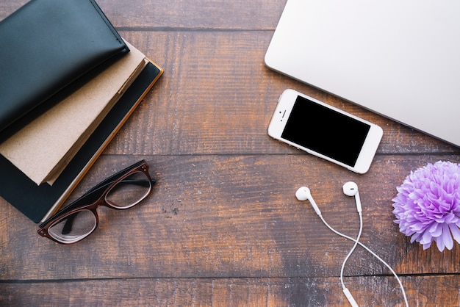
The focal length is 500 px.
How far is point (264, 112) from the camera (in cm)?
58.0
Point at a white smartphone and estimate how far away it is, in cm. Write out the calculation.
Location: (325, 131)
Endpoints: (275, 109), (374, 152)
Apparent span = √((374 - 275)² + (152 - 109)²) = 108 px
Actual span ≈ 12.2 cm
Depth = focal length × actual span / apparent span = 500 × 12.2 / 108 = 56.5 cm
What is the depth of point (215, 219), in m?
0.574
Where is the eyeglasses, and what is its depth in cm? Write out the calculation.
Location: (94, 198)
Endpoints: (45, 236), (148, 173)
Apparent span = √((148 - 45)² + (236 - 173)²) = 121 px
Actual span ≈ 13.7 cm
Depth = focal length × actual span / apparent span = 500 × 13.7 / 121 = 56.6 cm
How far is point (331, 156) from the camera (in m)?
0.573
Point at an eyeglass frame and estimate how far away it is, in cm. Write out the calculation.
Location: (97, 200)
Endpoints: (38, 233), (148, 167)
Apparent span = √((148 - 38)² + (233 - 167)²) = 128 px
Actual span ≈ 13.9 cm
Depth = focal length × actual span / apparent span = 500 × 13.9 / 128 = 54.3 cm
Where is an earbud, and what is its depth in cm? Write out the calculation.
Location: (353, 192)
Endpoints: (347, 182), (361, 211)
Apparent span = √((361 - 347)² + (211 - 182)²) = 32 px
Actual span ≈ 3.6 cm
Depth = focal length × actual span / apparent span = 500 × 3.6 / 32 = 56.2 cm
